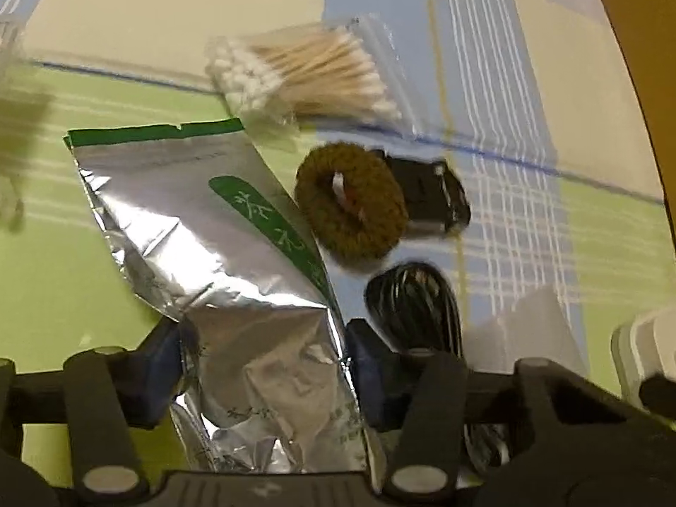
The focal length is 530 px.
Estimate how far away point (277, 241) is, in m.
0.143
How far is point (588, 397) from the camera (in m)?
0.077
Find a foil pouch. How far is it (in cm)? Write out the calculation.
Pixel: (205, 234)
Edges: (173, 318), (321, 261)
Apparent span = √((321 − 173)² + (318 − 261)²) = 159 px
Actual span ≈ 4.3 cm
Distance from the camera = focal length × actual span / apparent span = 530 × 4.3 / 159 = 14.3 cm
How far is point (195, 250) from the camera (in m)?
0.138
